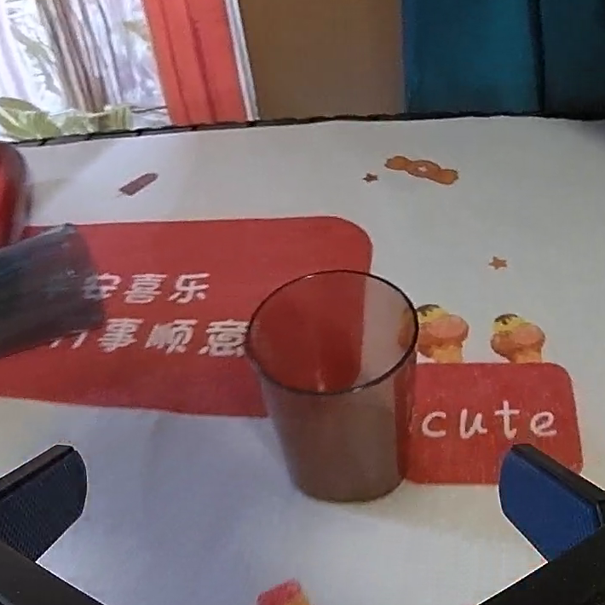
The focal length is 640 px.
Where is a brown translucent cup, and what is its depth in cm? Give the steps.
Pixel: (334, 337)
Endpoints: (261, 381), (412, 390)
Apparent size = √((412 - 261)² + (390 - 381)²) = 151 px
True size ≈ 5.9 cm
Distance from the camera = focal length × true size / apparent size = 640 × 5.9 / 151 = 25.0 cm
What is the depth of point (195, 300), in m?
0.41
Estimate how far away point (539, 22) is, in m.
0.47
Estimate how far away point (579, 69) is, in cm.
48.5
